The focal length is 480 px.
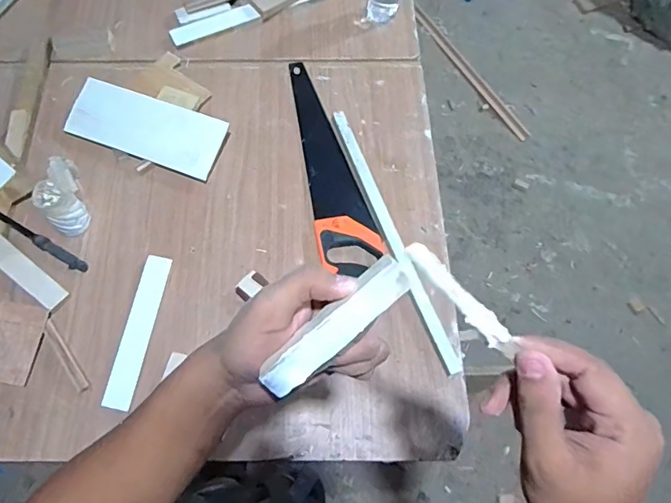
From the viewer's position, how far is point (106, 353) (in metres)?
0.777

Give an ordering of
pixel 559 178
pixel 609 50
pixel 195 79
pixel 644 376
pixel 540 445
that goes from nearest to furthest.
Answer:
pixel 540 445 → pixel 195 79 → pixel 644 376 → pixel 559 178 → pixel 609 50

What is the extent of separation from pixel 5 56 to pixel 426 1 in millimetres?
1794

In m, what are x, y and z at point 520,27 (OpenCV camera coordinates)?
(0.821, -1.002, 2.245)

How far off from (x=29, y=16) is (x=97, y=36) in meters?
0.186

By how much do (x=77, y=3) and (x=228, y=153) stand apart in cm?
55.1

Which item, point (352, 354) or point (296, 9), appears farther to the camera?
point (296, 9)

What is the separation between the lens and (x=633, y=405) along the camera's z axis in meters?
0.265

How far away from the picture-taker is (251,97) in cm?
100.1

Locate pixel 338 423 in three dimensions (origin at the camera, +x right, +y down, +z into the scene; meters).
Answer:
(0.004, 0.270, 0.762)

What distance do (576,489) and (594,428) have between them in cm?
3.3

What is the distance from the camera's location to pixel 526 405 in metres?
0.275

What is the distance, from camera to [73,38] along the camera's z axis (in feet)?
3.367

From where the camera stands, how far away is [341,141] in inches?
37.35

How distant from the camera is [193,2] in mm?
1085

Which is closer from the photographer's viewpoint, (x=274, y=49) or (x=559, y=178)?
(x=274, y=49)

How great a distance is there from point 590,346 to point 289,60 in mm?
1304

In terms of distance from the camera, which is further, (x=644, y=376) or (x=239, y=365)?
(x=644, y=376)

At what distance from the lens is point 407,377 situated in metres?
0.797

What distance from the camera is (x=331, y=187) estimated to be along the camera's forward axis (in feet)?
2.987

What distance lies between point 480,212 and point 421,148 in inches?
35.16

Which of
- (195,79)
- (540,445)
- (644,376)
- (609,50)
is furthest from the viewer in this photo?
(609,50)

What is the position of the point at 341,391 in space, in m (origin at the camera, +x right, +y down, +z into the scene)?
(0.007, 0.224, 0.781)
